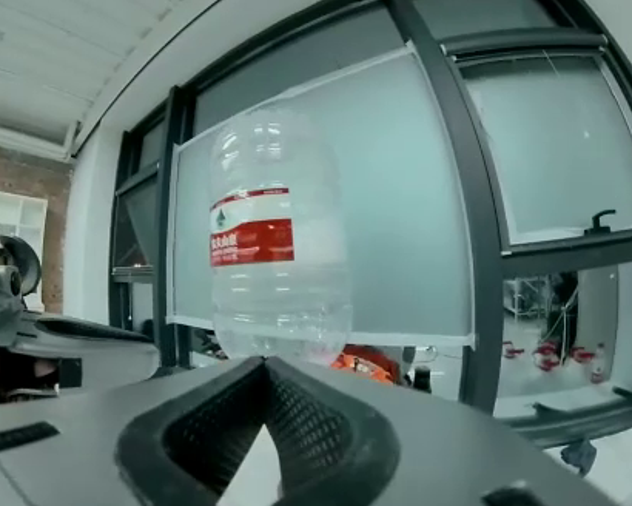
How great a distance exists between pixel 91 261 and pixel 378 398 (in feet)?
7.730

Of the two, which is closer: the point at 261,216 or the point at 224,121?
the point at 261,216

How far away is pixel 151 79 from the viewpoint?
47.56 inches

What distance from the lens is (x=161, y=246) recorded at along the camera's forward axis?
1.275m

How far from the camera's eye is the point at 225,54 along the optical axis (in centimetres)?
118.3

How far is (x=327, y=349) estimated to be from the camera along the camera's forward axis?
1.053 feet

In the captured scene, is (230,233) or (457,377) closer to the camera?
(230,233)

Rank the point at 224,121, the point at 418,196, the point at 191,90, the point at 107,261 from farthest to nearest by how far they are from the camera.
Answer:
the point at 107,261 → the point at 191,90 → the point at 224,121 → the point at 418,196

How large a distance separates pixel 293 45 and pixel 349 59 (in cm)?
42.0

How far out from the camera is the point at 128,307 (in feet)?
5.486

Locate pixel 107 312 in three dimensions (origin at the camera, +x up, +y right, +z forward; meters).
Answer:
(-0.571, -1.826, 1.540)

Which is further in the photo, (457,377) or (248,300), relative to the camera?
(457,377)

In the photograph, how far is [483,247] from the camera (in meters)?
0.665

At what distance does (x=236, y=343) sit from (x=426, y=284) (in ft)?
2.301

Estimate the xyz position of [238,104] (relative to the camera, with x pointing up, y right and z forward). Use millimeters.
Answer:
(941, -459, 1241)

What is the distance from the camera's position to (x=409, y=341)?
0.820m

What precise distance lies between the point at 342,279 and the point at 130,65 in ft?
7.272

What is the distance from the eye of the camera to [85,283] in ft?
4.529

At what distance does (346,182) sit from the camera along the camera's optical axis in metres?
0.919

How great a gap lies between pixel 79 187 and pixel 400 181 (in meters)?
2.847

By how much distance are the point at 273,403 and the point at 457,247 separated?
0.847 m

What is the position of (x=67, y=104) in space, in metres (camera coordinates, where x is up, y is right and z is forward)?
(1.514, -2.429, 1.241)

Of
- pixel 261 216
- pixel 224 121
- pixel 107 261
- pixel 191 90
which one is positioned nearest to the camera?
pixel 261 216
